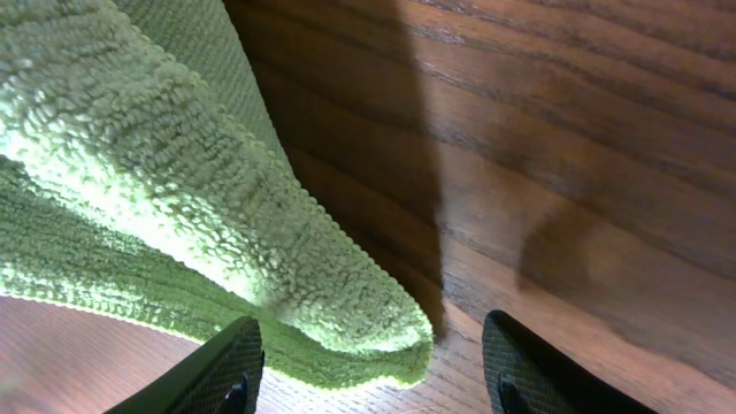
Which one is closer to the lens, pixel (x=89, y=242) or pixel (x=217, y=223), in this image?
A. pixel (x=217, y=223)
B. pixel (x=89, y=242)
=> A
Quick one: depth of pixel (x=280, y=146)?
A. 41.4 centimeters
B. 21.8 centimeters
C. 6.0 centimeters
D. 11.4 centimeters
=> D
What depth would a depth sensor at the camera report for pixel (x=728, y=294)?
A. 26.6 centimeters
B. 15.4 centimeters
C. 8.9 centimeters
=> C
Can you tell how far pixel (x=205, y=352) is from the camera?
A. 30.1 centimeters
B. 3.7 centimeters
C. 14.9 centimeters
D. 7.4 centimeters
=> D
